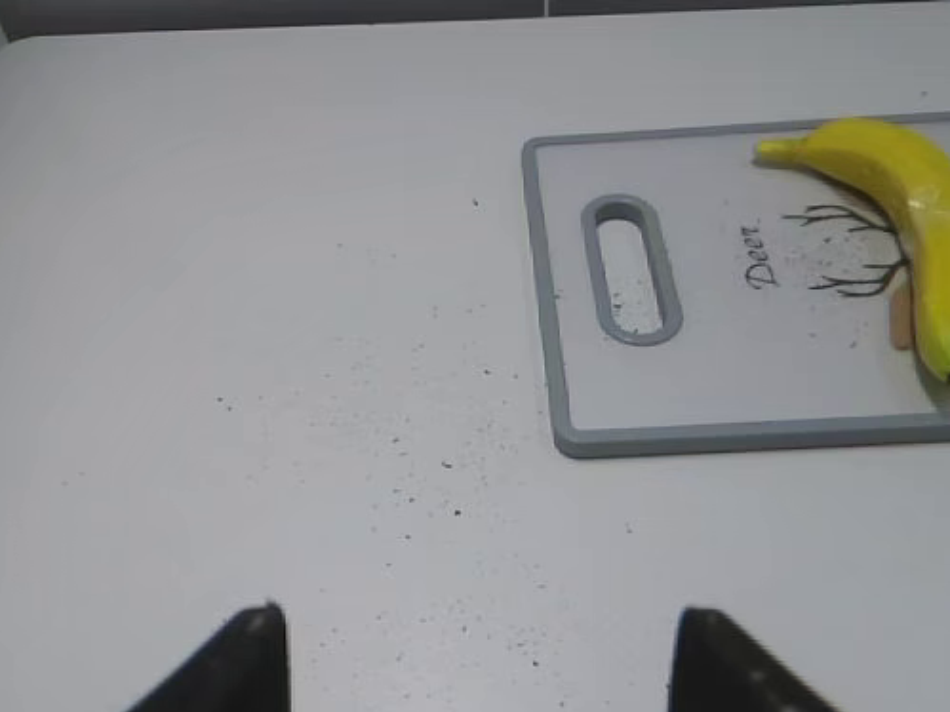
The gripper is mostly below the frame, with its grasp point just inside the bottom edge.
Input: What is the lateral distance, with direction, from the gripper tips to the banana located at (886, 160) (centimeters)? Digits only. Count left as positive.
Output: -20.6
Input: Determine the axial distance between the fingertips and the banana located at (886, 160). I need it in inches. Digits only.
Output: 15.1
